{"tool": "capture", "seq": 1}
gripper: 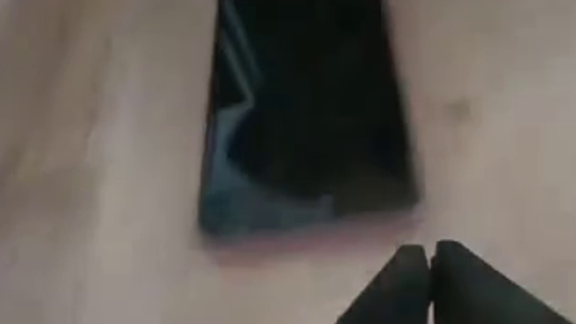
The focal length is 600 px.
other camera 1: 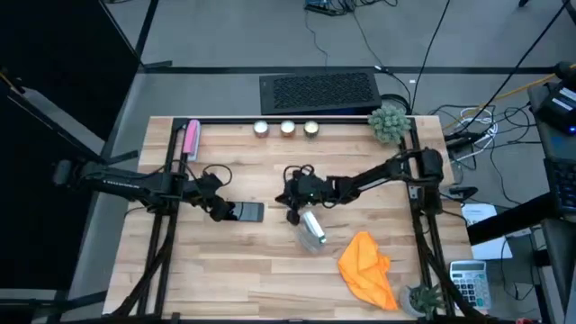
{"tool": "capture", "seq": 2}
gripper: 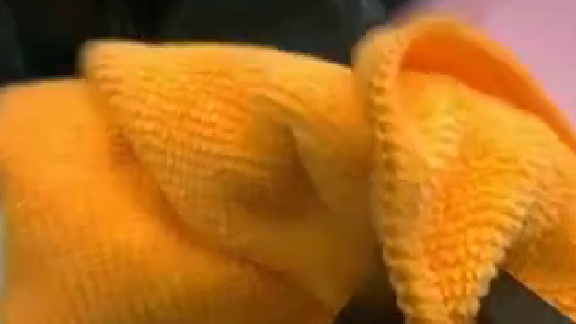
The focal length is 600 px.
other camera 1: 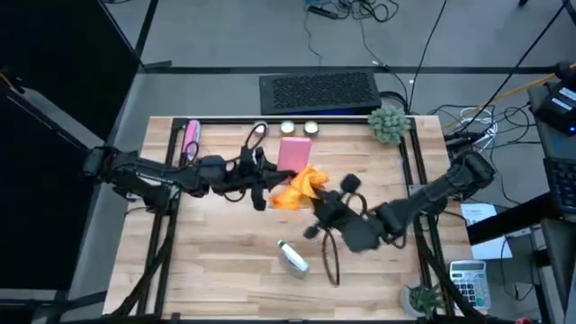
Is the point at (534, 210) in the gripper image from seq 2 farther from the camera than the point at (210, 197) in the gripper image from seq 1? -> No
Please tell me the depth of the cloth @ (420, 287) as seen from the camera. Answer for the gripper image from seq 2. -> 7.7cm
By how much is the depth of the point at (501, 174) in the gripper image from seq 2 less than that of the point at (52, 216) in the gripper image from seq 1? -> 13.2cm
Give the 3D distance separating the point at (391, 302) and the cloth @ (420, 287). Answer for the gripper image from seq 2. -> 0.4cm
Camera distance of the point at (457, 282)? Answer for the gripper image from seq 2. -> 7.8cm
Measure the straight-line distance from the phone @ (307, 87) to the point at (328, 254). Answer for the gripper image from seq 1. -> 6.9cm
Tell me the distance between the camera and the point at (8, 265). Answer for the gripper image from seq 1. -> 21.0cm
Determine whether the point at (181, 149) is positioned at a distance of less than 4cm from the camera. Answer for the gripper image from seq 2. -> No
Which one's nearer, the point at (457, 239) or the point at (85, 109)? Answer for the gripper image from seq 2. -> The point at (457, 239)
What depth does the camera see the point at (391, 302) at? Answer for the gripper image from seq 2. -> 7.8cm
